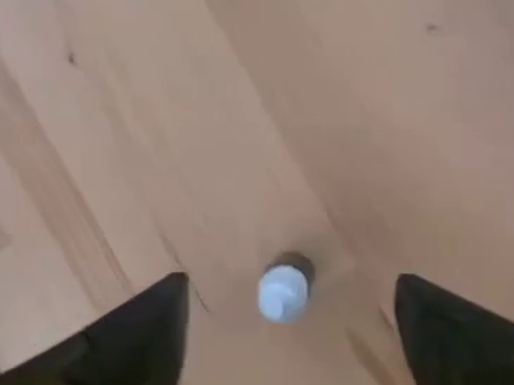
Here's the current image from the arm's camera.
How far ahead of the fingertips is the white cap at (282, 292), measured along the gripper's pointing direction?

About 41 millimeters.

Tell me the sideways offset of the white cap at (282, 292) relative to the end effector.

For the white cap at (282, 292): 2 millimeters left.

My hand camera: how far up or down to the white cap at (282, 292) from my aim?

About 24 millimeters down.

